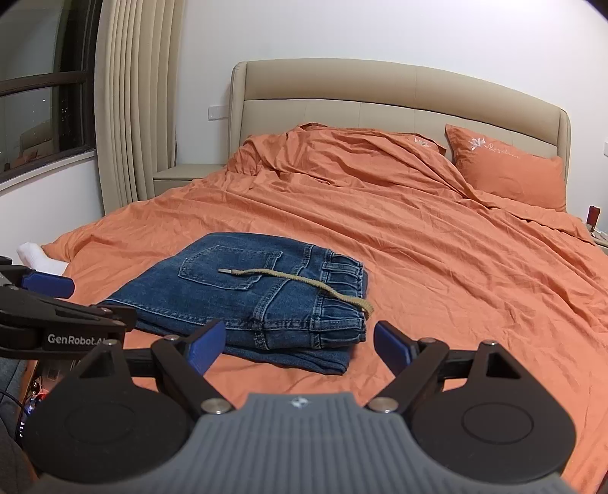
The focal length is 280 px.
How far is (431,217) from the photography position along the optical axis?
0.712 m

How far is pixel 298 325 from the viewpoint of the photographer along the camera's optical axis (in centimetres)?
30.1

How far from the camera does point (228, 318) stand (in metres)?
0.307

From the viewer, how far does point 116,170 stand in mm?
1176

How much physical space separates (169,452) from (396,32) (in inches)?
67.43

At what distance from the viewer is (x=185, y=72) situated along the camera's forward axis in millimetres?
1491

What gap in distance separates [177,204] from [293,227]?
347 mm

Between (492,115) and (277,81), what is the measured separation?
1.171m

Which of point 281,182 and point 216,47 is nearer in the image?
point 281,182

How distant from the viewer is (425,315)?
0.382m

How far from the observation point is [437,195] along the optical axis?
0.933 metres

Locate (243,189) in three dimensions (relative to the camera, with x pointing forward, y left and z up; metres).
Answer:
(0.903, 0.195, 0.217)

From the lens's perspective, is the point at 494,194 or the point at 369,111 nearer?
the point at 494,194

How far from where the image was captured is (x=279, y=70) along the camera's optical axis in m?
1.299

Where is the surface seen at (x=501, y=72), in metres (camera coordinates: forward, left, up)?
(1.005, -1.096, 1.003)

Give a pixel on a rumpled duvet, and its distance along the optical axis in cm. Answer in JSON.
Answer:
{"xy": [342, 160], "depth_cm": 102.6}

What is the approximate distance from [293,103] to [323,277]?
1.268 metres

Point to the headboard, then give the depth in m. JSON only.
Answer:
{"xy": [380, 95], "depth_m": 1.221}

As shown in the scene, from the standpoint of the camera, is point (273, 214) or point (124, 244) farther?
point (273, 214)
